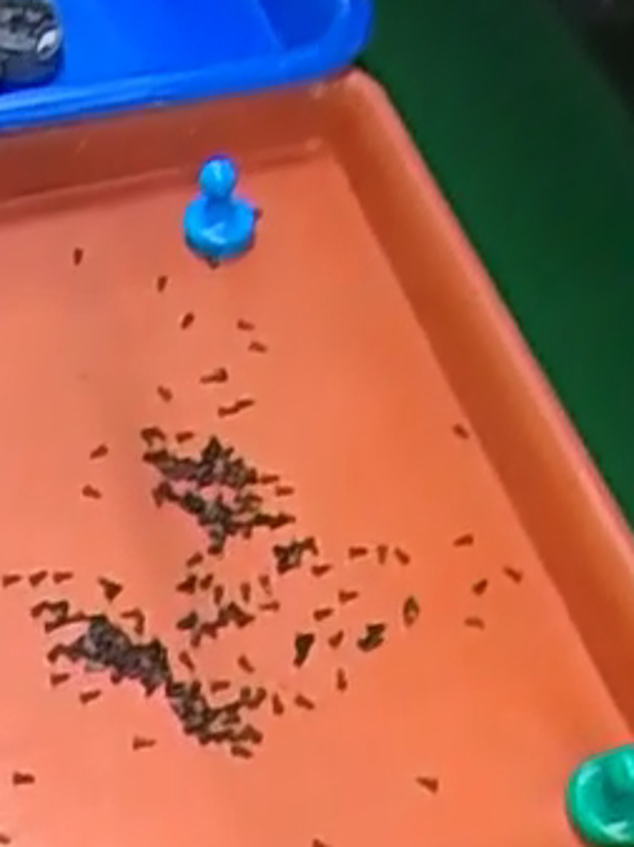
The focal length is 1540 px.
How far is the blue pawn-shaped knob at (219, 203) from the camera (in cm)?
39.9
